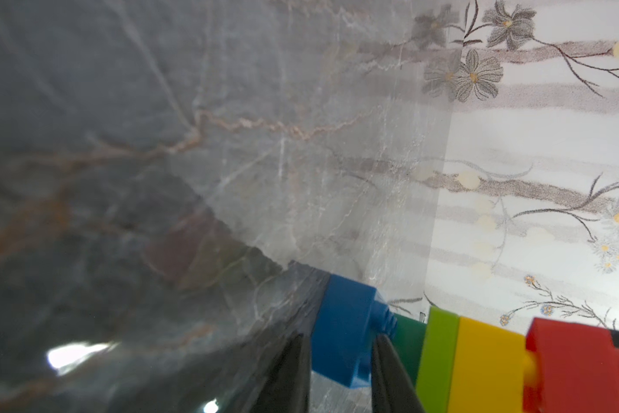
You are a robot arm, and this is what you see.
Prompt: Along the tool's pointing axis, how far past the tip is the blue brick at [341, 317] in mm? Answer in JSON.
Response: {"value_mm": 13}

Prompt: How far is the yellow brick at [485, 380] from where the fingertips are in mm? Answer in JSON.
Response: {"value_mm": 46}

Prompt: how far left-right is the red brick at [575, 383] relative to the hand
Give it in mm. Answer in JSON. Count right as positive.
Response: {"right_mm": 69}

